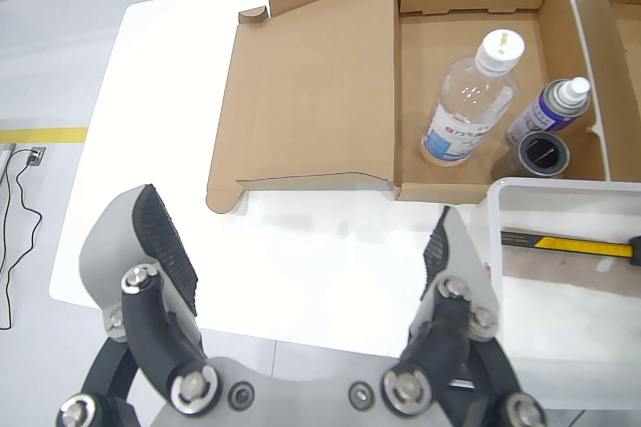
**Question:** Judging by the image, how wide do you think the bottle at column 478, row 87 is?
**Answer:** 2.4 inches

